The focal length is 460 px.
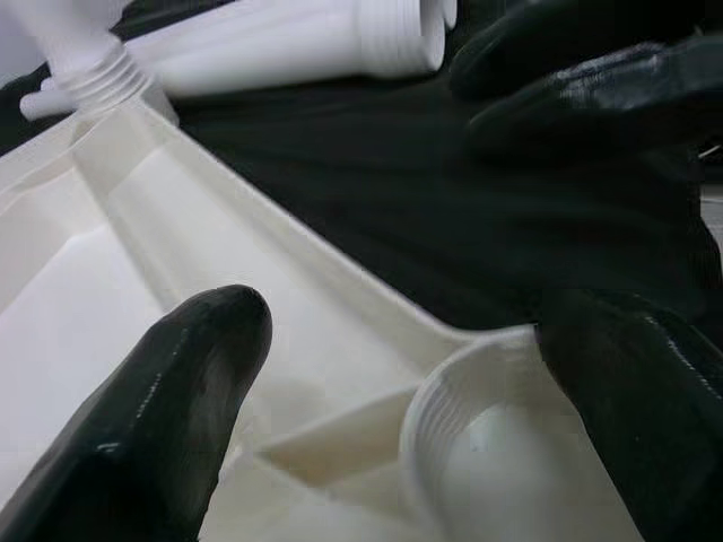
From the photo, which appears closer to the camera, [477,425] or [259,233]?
[477,425]

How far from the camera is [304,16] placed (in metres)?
0.29

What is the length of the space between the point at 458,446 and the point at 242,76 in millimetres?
269

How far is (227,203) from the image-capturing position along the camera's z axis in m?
0.22

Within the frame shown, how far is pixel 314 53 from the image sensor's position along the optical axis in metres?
0.27

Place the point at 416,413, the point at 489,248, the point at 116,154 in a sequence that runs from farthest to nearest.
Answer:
the point at 116,154 → the point at 489,248 → the point at 416,413

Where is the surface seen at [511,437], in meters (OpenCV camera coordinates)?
(0.034, 0.040, 0.107)

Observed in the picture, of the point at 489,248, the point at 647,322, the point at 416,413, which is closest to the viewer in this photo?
the point at 647,322

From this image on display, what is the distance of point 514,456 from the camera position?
0.343ft

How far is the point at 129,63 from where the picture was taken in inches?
11.23

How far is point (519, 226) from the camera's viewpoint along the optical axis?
16.6 centimetres

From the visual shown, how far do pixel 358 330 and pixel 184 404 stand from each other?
0.304 feet

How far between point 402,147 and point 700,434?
0.617 ft

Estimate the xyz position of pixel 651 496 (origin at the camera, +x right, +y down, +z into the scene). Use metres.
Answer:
(0.041, 0.033, 0.066)

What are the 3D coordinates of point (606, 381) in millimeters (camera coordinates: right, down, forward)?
(40, 19, 76)

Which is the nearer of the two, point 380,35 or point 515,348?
point 515,348

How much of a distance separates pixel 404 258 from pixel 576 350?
0.309 ft

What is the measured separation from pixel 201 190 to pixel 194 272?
59 millimetres

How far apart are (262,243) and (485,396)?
0.409 ft

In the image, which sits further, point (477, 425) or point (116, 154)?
point (116, 154)

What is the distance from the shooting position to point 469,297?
15.3cm

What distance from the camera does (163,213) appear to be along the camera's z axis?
218 millimetres

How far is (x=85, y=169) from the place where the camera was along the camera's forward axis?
0.24m
